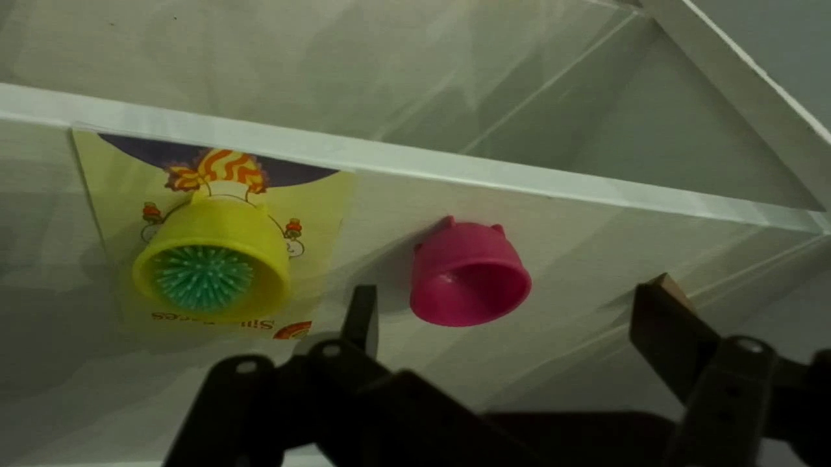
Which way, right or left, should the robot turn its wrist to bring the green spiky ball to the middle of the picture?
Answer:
left
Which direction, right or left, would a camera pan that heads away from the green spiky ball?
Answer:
right
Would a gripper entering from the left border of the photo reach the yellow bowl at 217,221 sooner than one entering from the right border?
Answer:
yes
